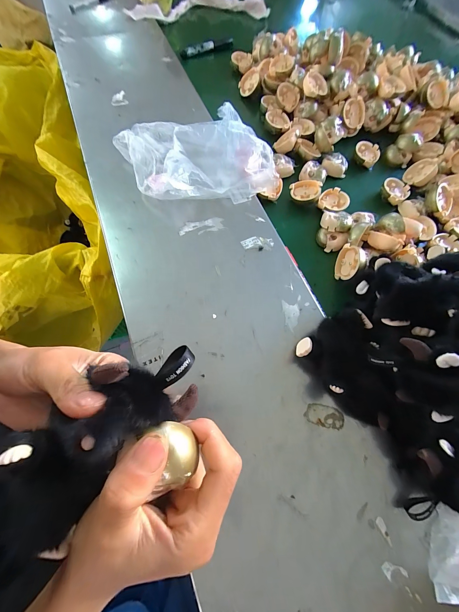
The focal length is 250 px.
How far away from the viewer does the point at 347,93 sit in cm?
48.9

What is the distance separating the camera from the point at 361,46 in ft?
1.625

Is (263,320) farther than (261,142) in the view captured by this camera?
No

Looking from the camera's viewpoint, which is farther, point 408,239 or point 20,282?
point 20,282

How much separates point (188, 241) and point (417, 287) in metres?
0.281

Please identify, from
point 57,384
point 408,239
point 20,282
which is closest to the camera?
point 57,384

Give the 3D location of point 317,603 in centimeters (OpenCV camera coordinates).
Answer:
(7.6, 25.9, 22.0)

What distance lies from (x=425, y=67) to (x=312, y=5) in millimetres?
939

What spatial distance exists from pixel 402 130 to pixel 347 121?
0.116m

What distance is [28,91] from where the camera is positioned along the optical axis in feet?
2.296

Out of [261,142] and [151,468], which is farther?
[261,142]

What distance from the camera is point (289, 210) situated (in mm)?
436

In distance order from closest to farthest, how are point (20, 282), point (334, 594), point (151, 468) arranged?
point (151, 468) → point (334, 594) → point (20, 282)

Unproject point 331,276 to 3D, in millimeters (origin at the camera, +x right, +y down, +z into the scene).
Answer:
(157, -46, 390)

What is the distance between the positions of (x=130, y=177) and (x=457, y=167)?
576mm

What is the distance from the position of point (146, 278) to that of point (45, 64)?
2.747 ft

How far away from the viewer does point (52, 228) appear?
877 mm

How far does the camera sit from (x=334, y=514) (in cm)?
24.7

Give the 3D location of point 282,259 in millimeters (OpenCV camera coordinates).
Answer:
(76, -67, 361)

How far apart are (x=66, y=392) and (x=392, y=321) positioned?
293mm

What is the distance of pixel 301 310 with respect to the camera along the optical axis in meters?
0.333

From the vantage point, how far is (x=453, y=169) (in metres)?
0.454

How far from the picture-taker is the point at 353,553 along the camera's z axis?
0.775 feet
